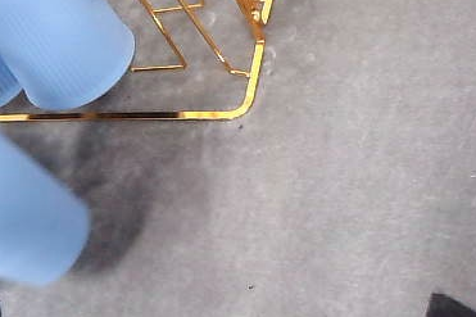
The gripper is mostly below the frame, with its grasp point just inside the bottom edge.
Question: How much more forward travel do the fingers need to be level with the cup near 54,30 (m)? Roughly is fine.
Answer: 0.24 metres in the pointing direction.

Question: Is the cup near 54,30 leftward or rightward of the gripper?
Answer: Left!

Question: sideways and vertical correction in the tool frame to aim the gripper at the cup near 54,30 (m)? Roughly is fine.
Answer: It's 0.09 metres to the left and 0.03 metres up in the gripper's frame.

